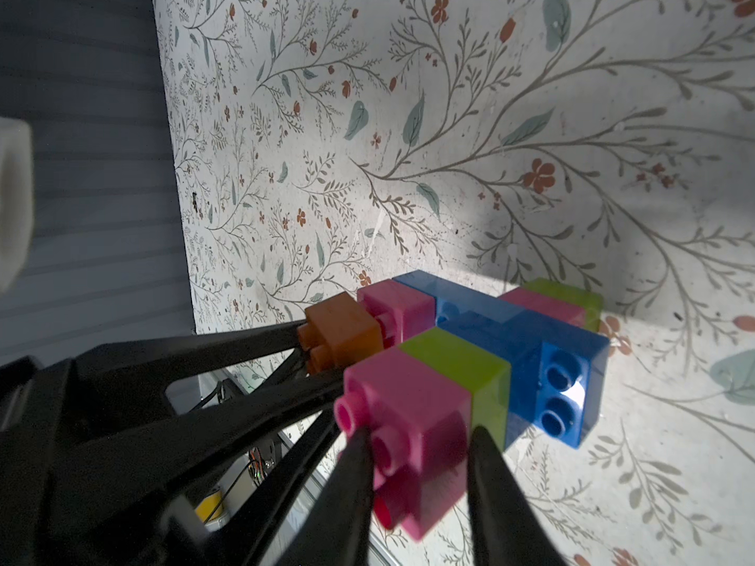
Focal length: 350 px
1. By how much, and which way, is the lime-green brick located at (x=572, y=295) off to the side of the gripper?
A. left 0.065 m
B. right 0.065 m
B
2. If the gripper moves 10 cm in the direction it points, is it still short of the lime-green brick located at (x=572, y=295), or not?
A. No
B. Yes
A
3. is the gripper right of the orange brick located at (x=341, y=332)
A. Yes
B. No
A
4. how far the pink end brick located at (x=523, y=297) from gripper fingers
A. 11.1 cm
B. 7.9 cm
B
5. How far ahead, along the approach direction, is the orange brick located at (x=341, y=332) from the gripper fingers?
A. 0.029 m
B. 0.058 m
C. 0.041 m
C
